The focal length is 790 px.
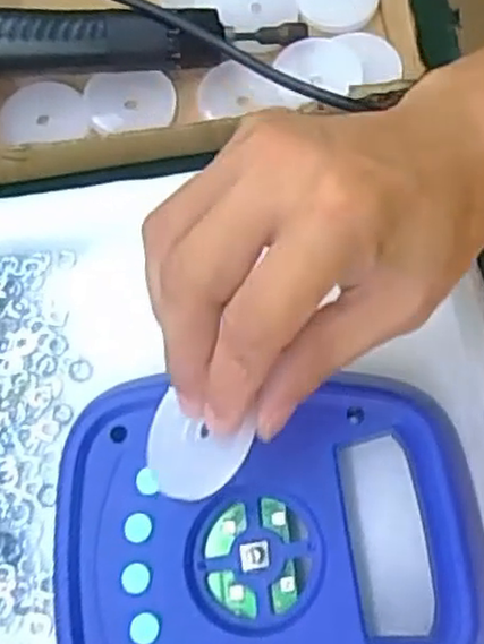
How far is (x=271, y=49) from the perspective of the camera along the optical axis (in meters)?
0.45

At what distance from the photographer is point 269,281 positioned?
9.94 inches

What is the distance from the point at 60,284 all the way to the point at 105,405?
0.278 feet

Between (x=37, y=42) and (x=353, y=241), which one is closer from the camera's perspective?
(x=353, y=241)

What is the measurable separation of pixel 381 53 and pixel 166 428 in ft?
0.83

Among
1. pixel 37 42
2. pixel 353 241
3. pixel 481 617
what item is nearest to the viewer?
pixel 353 241

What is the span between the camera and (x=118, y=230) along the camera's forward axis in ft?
1.33

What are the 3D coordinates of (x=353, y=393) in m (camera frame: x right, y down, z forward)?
(0.048, 0.029, 0.341)

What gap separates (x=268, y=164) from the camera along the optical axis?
0.26m

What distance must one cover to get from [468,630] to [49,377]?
0.712ft

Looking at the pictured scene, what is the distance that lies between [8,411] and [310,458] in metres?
0.15

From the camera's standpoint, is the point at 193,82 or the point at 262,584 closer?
the point at 262,584

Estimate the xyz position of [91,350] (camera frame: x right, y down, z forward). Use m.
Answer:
(-0.073, 0.012, 0.401)

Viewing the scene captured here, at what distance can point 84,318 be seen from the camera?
405mm

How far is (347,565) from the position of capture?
0.33 metres

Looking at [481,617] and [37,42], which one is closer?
[481,617]

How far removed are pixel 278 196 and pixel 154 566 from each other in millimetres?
163

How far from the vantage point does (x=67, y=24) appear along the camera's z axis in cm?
42.3

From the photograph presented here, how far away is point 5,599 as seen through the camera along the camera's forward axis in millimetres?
369

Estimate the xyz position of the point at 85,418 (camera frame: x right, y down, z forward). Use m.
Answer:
(-0.066, 0.039, 0.355)

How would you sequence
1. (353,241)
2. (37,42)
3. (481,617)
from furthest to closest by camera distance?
(37,42)
(481,617)
(353,241)

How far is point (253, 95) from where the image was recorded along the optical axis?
1.472ft

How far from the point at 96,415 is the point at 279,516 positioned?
0.09 meters
